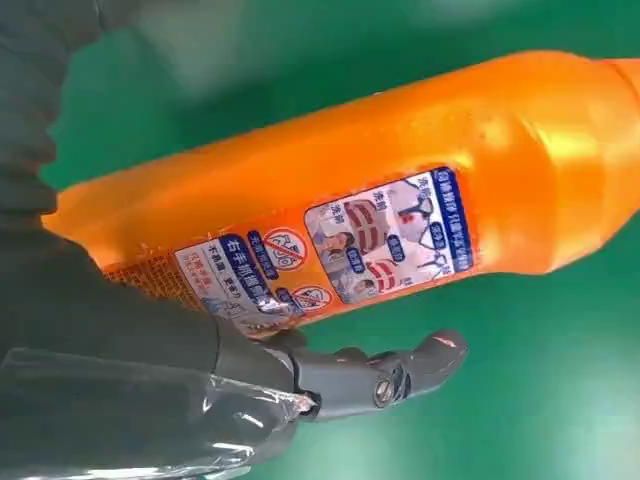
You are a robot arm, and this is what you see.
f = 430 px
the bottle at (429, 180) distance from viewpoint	13cm
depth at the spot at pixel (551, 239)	14cm
